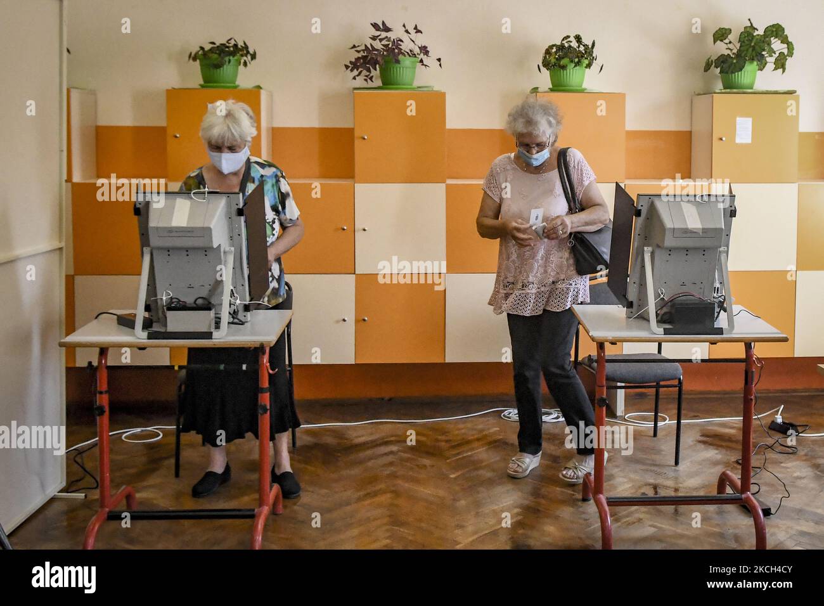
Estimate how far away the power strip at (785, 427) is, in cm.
450.0
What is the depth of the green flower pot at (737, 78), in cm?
496.9
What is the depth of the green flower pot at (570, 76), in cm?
489.8
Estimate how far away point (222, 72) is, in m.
4.816
